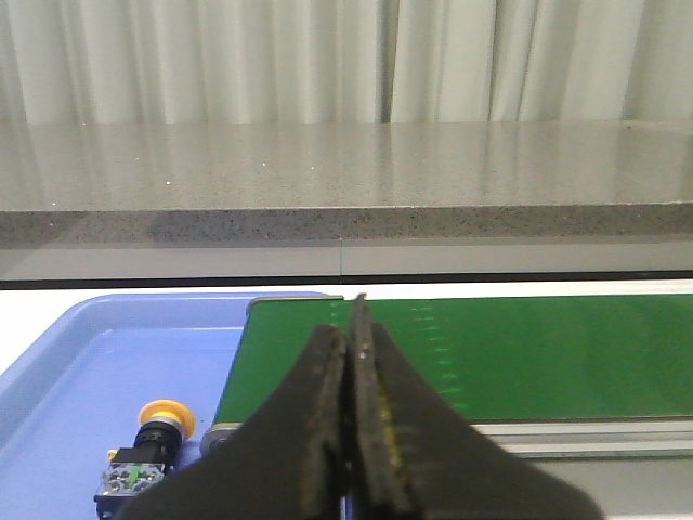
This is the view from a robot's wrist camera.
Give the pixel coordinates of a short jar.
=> I can't answer that: there isn't a short jar in the photo.
Locate a blue tray with one point.
=> column 76, row 369
I'd like the distance from the camera to the spot at pixel column 448, row 381. Report lengths in cm.
=> 33.6 cm
Q: distance between the green conveyor belt @ column 487, row 359 and the spot at pixel column 88, row 335, in cm?
=> 36.6 cm
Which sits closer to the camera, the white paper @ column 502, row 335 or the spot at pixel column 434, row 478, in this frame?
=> No white paper in view, so I can't say.
